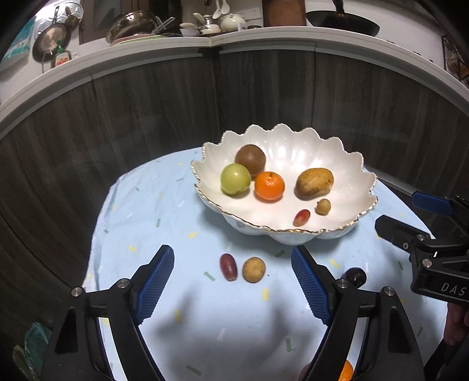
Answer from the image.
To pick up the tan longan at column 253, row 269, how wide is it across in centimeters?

Approximately 2.5 cm.

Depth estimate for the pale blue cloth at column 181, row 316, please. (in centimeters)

The pale blue cloth at column 181, row 316 sits about 15.5 cm away.

